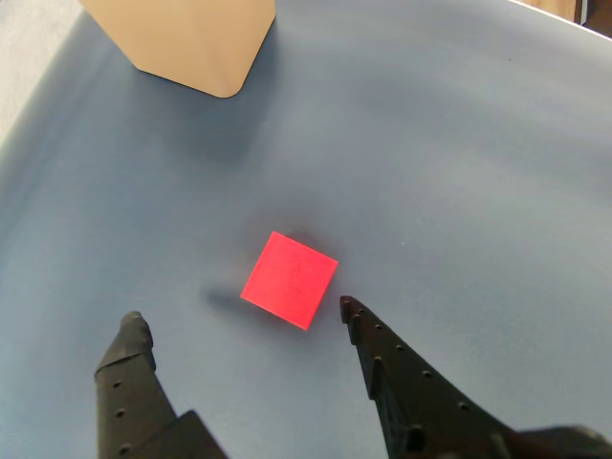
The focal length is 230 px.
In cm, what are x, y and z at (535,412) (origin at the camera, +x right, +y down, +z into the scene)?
(15.0, 11.6, 14.5)

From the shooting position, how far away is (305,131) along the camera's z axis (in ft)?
0.547

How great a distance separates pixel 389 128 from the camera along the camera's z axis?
0.542 feet

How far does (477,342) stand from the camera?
15.0cm

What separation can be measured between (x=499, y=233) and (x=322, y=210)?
11.9cm

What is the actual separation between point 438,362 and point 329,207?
0.121 m

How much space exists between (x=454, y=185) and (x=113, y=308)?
0.245 m

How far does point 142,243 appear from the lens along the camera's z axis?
0.162 m

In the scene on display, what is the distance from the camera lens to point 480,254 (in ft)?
0.511

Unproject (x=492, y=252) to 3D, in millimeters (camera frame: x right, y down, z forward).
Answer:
(128, 16, 156)

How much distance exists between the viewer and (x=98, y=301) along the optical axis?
0.159m

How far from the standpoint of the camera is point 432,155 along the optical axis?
16.3cm

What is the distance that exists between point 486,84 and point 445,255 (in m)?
0.127

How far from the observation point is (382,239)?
0.159 metres
